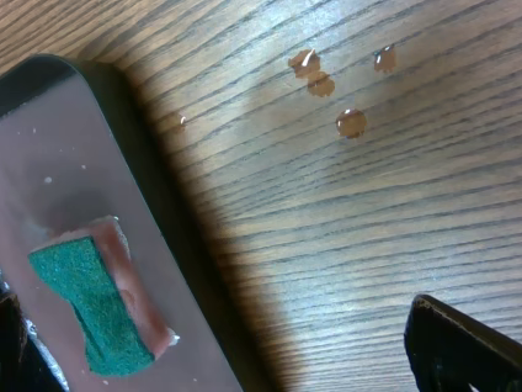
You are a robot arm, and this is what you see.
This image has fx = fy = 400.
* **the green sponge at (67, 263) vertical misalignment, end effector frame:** down: 0.07 m
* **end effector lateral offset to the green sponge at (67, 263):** left: 0.09 m
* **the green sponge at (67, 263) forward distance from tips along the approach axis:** 0.11 m
